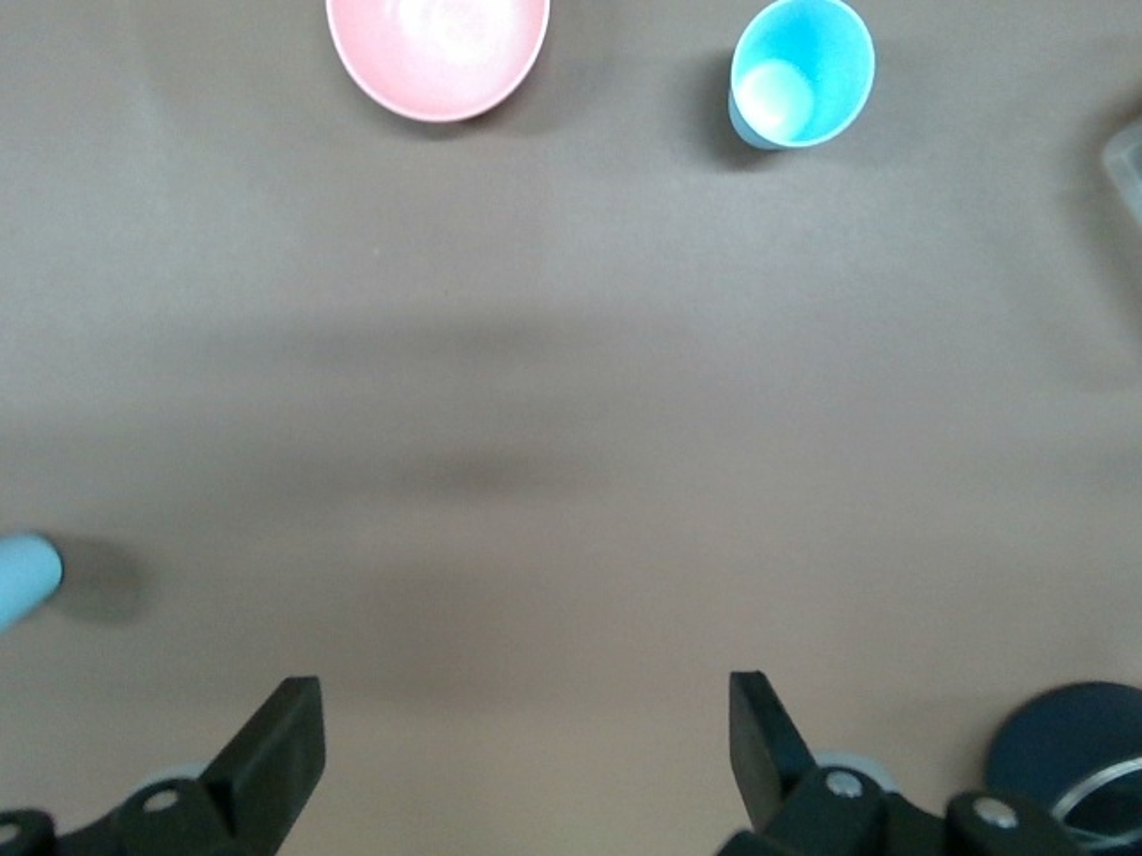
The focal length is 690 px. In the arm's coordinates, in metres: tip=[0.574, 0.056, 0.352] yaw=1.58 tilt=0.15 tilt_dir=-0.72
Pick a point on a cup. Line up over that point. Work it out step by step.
Cup: pixel (803, 70)
Spot straight below the gripper: (603, 402)
Error right in the picture ~ 0.127 m
Error up in the picture ~ 0.217 m
Picture right, in the arm's axes = (cos(yaw), sin(yaw)) = (cos(1.58), sin(1.58)) = (-0.009, 1.000)
Picture up, in the arm's axes = (-sin(yaw), cos(yaw)) = (-1.000, -0.009)
Move = error right * picture right + error up * picture up = 0.127 * (-0.009, 1.000) + 0.217 * (-1.000, -0.009) = (-0.218, 0.125) m
Goal = tip + move = (0.574, 0.056) + (-0.218, 0.125) = (0.356, 0.181) m
Distance to move = sqrt((-0.218)**2 + 0.125**2) = 0.251 m
Lined up before the move (within 0.02 m)? 0.251 >= 0.02, so no
